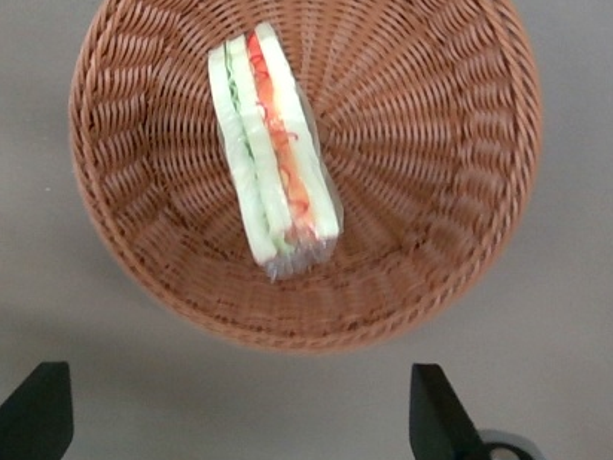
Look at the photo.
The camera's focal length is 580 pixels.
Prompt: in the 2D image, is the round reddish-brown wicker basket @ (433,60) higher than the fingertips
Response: Yes.

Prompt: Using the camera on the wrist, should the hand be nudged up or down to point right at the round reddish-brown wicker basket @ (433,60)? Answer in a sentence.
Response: It's up.

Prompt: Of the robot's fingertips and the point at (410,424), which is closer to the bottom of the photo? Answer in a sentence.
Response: The point at (410,424) is nearer the bottom of the photo than the robot's fingertips.

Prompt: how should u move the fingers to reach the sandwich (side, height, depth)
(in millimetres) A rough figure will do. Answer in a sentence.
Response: I'd say 3 mm to the right, 42 mm up and 163 mm forward.

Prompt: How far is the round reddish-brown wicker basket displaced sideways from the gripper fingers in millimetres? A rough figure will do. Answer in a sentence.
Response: My estimate is 110 mm to the right.

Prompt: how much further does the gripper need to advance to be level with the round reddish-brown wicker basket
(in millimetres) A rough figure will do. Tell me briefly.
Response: 240 mm ahead.

